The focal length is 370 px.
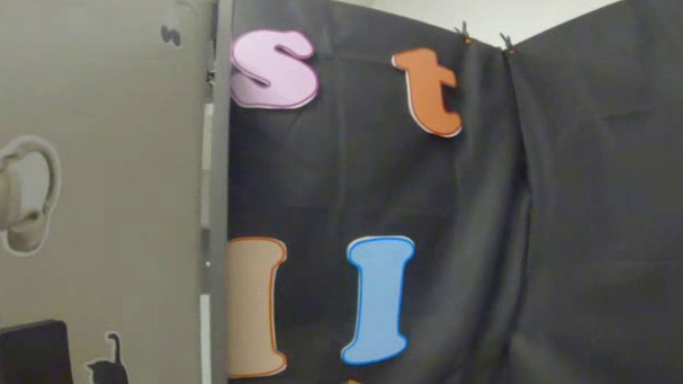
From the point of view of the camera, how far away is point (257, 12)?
2.540ft

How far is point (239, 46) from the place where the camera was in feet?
2.348

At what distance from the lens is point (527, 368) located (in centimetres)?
75.1

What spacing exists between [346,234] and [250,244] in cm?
19.6

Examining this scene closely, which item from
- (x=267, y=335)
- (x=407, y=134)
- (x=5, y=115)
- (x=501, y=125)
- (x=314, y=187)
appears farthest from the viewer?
(x=501, y=125)

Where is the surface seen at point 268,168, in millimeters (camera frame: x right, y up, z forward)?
(-142, 54, 699)

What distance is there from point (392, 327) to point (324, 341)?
155 mm

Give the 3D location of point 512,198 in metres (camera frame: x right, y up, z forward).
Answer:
(0.460, -0.005, 0.889)

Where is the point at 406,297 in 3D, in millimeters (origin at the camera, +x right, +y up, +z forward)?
(151, -254, 751)

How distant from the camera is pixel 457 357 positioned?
29.89 inches

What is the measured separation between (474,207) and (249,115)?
57.5 centimetres

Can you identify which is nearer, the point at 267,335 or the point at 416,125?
the point at 267,335

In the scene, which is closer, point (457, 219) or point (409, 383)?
point (409, 383)

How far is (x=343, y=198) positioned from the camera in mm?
743

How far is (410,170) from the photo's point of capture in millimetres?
813

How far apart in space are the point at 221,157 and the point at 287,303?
1.495 feet

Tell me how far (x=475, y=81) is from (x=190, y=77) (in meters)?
0.886

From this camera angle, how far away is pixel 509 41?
106.7 cm

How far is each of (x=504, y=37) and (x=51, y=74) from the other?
1330 millimetres

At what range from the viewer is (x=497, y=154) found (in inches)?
35.86

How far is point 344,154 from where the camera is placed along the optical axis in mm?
763

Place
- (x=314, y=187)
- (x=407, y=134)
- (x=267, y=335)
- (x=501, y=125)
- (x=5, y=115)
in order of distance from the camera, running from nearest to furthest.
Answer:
(x=5, y=115), (x=267, y=335), (x=314, y=187), (x=407, y=134), (x=501, y=125)

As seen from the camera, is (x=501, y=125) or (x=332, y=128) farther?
(x=501, y=125)
